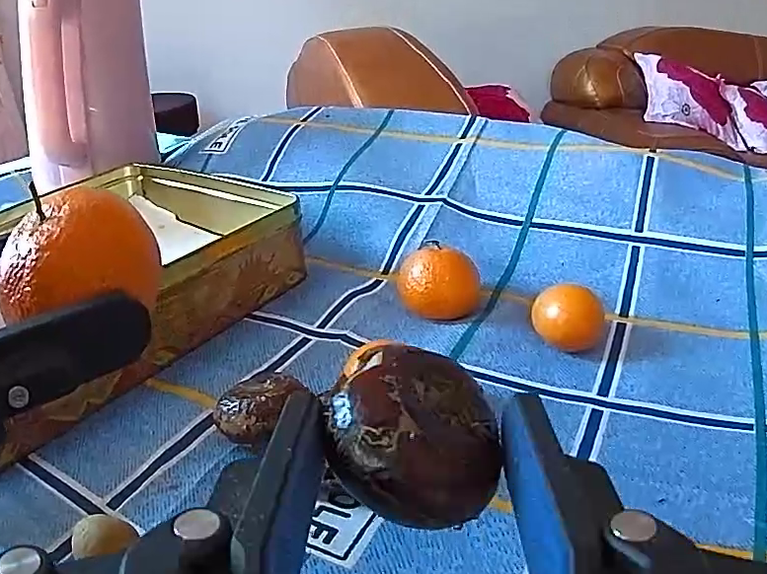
If you packed items into a bag while scanning the picture left to right, would the pink kettle go in after the dark brown wrinkled fruit located at [413, 448]?
No
Which half of the photo should I crop off to remove the pink kettle, right or left?
Left
If the orange located at [77, 255] were shoved straight toward the dark brown wrinkled fruit located at [413, 448], which way would it slide in the camera's view, left or right?
Right
Does the orange located at [77, 255] miss out on being the more distant of it and the pink kettle from the lens?
Yes
If fog creeps into the image from the top edge, which of the pink kettle or the dark brown wrinkled fruit located at [413, 448] is swallowed first?
The pink kettle
With focus locked on the dark brown wrinkled fruit located at [413, 448], does the pink kettle sit in front of the focus or behind the focus?
Behind the focus
